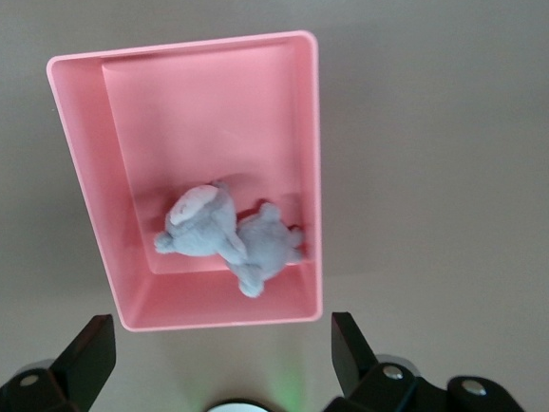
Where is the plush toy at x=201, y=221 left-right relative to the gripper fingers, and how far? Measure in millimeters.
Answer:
From here, 37 millimeters to the left.
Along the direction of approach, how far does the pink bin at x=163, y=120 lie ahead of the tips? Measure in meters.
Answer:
Approx. 0.295 meters.
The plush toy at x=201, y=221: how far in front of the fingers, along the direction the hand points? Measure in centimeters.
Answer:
24.5 centimeters ahead.
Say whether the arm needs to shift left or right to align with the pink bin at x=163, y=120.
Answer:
Left, as far as I can tell.
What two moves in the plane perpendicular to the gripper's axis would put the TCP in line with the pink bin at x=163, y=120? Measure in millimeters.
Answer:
Move the gripper 87 millimeters to the left and 106 millimeters up.
